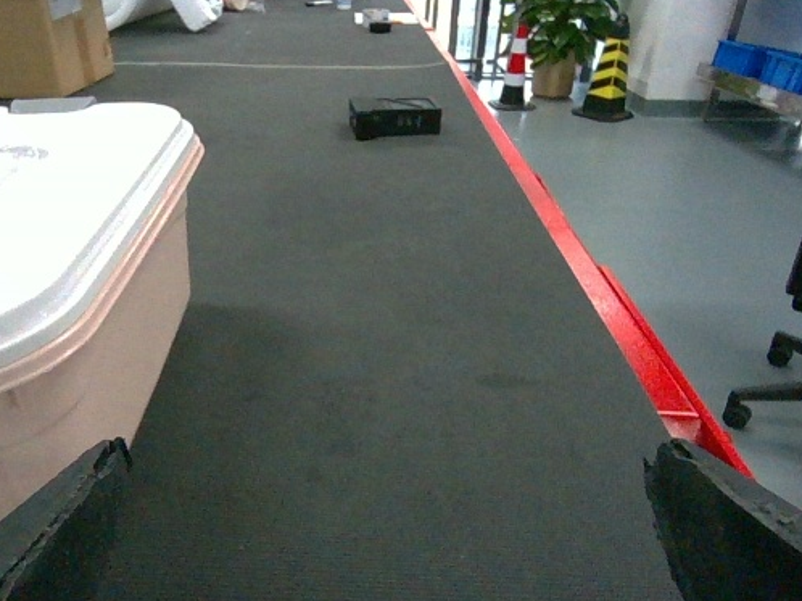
[request] is the gripper right of the red strip seen at (675, 398)
[reply] No.
[request] how far do the fingers have to go forward to get to the red strip seen at (675, 398)
Measure in centimetres.
[reply] 29.3
